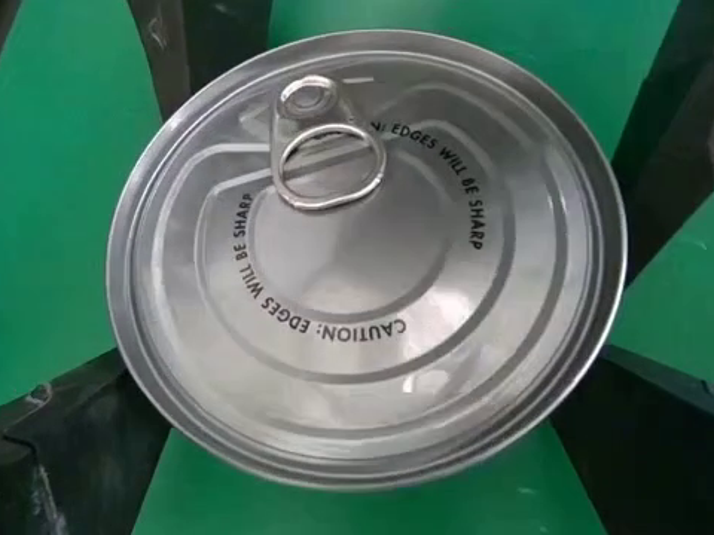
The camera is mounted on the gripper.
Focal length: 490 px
- gripper opening for the lid: 3.3 inches
- the lid distance from viewpoint: 3.1 inches
